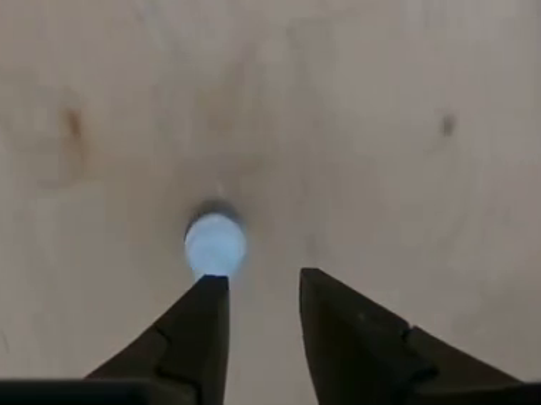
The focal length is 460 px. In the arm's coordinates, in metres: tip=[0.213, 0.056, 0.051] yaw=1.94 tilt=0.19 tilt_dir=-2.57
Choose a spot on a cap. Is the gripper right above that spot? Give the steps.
Cap: pixel (217, 245)
Spot straight below the gripper: (256, 234)
Gap right in the picture ≈ -0.012 m
Gap up in the picture ≈ 0.002 m
Picture right, in the arm's axes = (cos(yaw), sin(yaw)) = (cos(1.94), sin(1.94)) = (-0.361, 0.933)
Picture up, in the arm's axes = (-sin(yaw), cos(yaw)) = (-0.933, -0.361)
Move = gap right × picture right + gap up × picture up = -0.012 × (-0.361, 0.933) + 0.002 × (-0.933, -0.361) = (0.002, -0.012) m
Goal = tip + move = (0.213, 0.056) + (0.002, -0.012) = (0.215, 0.044) m
Length of the move = √(0.002² + (-0.012)²) = 0.012 m
Lined up (within 0.02 m)? 0.012 < 0.02, so yes
